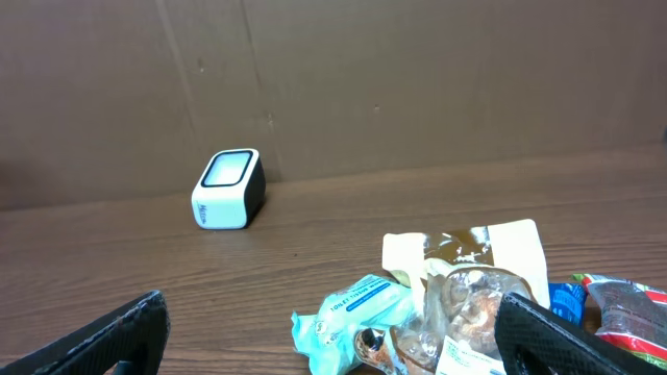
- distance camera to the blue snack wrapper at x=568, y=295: 267 millimetres
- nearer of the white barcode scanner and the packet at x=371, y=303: The packet
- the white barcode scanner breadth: 113 millimetres
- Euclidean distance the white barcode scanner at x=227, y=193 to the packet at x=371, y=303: 296 millimetres
